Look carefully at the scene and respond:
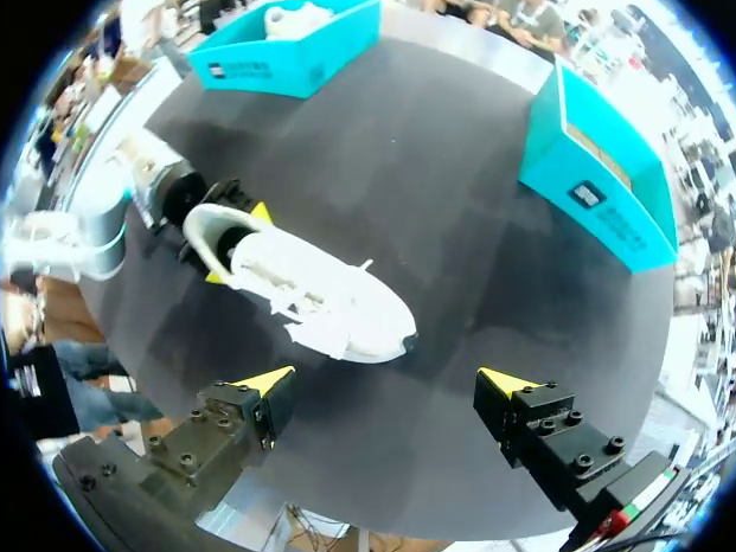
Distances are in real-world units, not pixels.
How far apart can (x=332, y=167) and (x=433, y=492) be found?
522 millimetres

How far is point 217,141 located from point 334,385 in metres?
0.48

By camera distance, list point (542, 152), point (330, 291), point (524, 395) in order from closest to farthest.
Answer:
point (524, 395)
point (330, 291)
point (542, 152)

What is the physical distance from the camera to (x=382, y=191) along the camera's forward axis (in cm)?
34.1

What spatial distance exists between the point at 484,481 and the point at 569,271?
37.2 cm

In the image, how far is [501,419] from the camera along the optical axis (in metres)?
0.07

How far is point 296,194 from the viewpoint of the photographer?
34.4 centimetres

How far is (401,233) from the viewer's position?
32.9 centimetres

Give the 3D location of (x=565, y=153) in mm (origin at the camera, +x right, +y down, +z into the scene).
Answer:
(265, -172, 228)

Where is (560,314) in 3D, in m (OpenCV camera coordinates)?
(0.298, 0.059, 0.302)

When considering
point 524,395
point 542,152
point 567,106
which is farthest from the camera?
point 567,106

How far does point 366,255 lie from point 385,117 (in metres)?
0.25

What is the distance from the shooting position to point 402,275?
0.32m

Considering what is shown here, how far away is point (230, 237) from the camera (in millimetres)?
285

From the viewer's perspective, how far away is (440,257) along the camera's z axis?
0.32 meters

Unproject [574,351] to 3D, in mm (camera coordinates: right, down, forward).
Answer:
(334, 123, 290)

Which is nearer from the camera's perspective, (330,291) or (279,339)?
(330,291)

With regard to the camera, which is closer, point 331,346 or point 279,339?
point 331,346

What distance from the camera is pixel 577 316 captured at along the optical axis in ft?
0.98

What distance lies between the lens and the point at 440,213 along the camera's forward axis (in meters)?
0.33

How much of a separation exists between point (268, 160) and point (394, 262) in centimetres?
26.6

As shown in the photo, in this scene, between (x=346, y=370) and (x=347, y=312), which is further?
(x=346, y=370)

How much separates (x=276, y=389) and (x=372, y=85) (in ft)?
1.68
